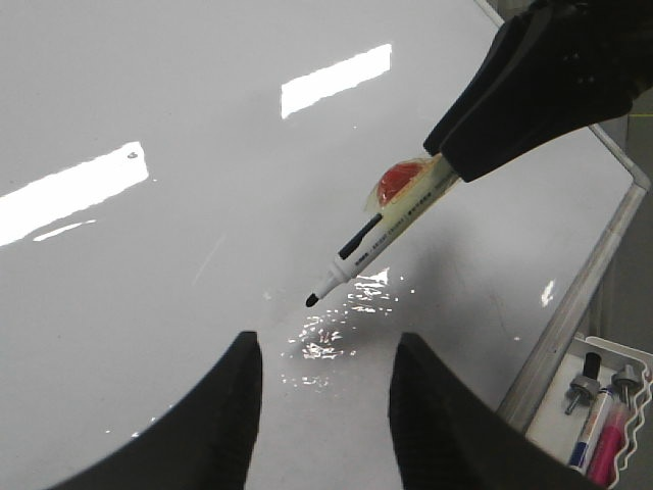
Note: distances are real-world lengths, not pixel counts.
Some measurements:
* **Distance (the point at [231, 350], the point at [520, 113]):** 163 mm
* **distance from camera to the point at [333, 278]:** 244 mm
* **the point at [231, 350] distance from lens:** 102 mm
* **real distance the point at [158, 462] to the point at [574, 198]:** 510 mm
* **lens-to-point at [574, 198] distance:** 498 mm
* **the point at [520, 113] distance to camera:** 210 mm
